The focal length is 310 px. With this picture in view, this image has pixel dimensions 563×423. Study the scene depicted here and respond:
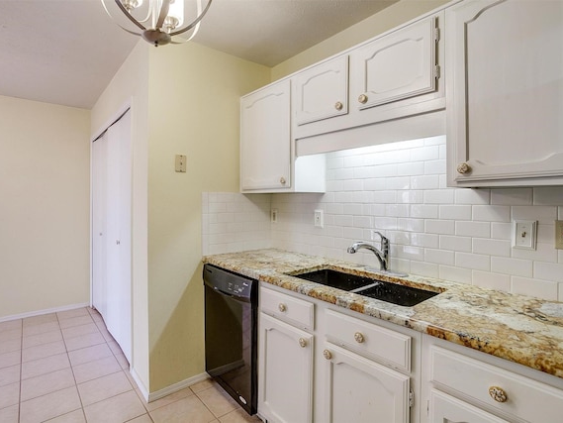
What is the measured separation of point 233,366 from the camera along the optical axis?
1900mm

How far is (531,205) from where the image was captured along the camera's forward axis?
1.29 m

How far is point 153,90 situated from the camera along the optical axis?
6.40 ft

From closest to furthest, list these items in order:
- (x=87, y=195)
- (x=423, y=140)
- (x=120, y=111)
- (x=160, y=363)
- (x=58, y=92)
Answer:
(x=423, y=140) < (x=160, y=363) < (x=120, y=111) < (x=58, y=92) < (x=87, y=195)

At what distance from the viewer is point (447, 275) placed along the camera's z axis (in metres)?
1.54

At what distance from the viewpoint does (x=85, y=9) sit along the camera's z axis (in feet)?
5.67

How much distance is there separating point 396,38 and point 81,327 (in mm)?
3651

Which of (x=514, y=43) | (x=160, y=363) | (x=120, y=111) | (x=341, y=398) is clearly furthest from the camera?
(x=120, y=111)

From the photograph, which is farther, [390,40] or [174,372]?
[174,372]

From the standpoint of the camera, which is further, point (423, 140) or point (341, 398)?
point (423, 140)

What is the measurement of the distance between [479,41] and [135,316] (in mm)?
2453

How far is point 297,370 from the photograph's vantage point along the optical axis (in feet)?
4.91

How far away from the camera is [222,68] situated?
2281mm

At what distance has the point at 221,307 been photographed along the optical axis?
199 cm

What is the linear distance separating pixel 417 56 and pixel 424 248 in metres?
0.91

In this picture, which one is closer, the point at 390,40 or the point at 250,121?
the point at 390,40

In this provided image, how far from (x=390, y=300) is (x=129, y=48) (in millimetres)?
2384

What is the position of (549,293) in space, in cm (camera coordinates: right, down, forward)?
(106, 32, 125)

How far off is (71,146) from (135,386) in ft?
9.40

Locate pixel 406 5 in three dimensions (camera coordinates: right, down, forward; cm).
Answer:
(68, -112, 171)

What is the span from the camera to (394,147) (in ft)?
5.72

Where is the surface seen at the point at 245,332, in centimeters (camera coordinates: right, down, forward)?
(-21, 69, 178)

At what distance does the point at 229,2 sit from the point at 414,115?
1.20 metres
